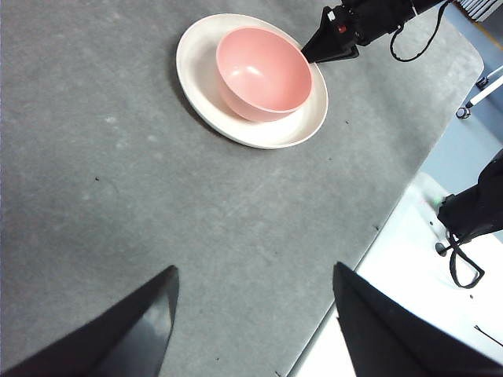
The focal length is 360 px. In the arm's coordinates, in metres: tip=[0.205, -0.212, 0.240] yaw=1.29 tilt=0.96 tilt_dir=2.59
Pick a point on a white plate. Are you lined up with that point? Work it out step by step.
White plate: at (196, 63)
Spot straight below the gripper: (166, 354)
Offset right in the picture ~ -0.010 m, ignoring height (the point only appears right of the landing spot because of the viewpoint)
Offset up in the picture ~ 0.322 m
Picture right, in the arm's axes = (cos(yaw), sin(yaw)) = (cos(1.29), sin(1.29)) = (0.277, 0.961)
Picture up, in the arm's axes = (-sin(yaw), cos(yaw)) = (-0.961, 0.277)
Move = offset right * picture right + offset up * picture up = -0.010 * (0.277, 0.961) + 0.322 * (-0.961, 0.277) = (-0.312, 0.080) m
Target = tip + move = (0.205, -0.212) + (-0.312, 0.080) = (-0.107, -0.132) m
Distance to move = sqrt((-0.312)**2 + 0.080**2) = 0.322 m
Lined up (within 0.02 m)? 0.322 >= 0.02, so no
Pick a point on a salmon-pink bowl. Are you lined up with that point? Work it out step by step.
Salmon-pink bowl: at (264, 72)
Spot straight below the gripper: (166, 354)
Offset right in the picture ~ 0.081 m
Offset up in the picture ~ 0.345 m
Picture right, in the arm's axes = (cos(yaw), sin(yaw)) = (cos(1.29), sin(1.29)) = (0.277, 0.961)
Picture up, in the arm's axes = (-sin(yaw), cos(yaw)) = (-0.961, 0.277)
Move = offset right * picture right + offset up * picture up = 0.081 * (0.277, 0.961) + 0.345 * (-0.961, 0.277) = (-0.309, 0.173) m
Target = tip + move = (0.205, -0.212) + (-0.309, 0.173) = (-0.104, -0.039) m
Distance to move = sqrt((-0.309)**2 + 0.173**2) = 0.354 m
Lined up (within 0.02 m)? 0.354 >= 0.02, so no
